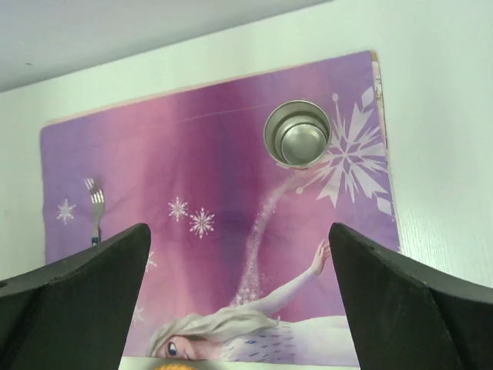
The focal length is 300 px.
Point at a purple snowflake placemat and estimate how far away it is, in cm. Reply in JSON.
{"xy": [182, 165], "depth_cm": 46.6}
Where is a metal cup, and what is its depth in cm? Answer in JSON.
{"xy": [296, 131], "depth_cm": 41.0}
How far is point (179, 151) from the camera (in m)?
0.468
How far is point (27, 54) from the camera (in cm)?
49.5
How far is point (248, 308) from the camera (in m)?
0.425
